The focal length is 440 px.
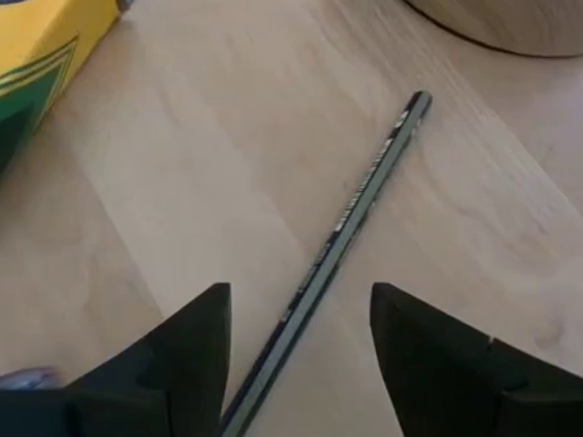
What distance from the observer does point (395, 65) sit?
0.17 m

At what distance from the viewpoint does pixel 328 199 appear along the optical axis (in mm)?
145

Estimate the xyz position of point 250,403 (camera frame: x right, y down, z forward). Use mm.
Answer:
(-11, 51, 119)

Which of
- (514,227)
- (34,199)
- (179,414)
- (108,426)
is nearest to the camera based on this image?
(108,426)

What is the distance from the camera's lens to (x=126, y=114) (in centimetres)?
14.4

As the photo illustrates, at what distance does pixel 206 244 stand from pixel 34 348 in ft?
0.18

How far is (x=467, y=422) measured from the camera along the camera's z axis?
67 mm

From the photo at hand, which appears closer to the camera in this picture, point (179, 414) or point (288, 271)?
point (179, 414)

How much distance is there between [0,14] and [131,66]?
0.04 m

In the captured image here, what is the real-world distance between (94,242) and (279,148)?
2.62 inches

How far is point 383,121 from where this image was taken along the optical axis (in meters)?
0.16

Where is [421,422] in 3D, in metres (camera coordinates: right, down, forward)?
(0.024, 0.038, 0.082)

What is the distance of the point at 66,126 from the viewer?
0.14 metres

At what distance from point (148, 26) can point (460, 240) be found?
13.3 centimetres

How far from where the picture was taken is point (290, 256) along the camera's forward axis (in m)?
0.14

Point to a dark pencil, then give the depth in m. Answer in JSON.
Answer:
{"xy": [348, 227], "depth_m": 0.142}

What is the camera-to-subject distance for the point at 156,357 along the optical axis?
66 mm

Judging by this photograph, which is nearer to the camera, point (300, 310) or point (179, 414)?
point (179, 414)
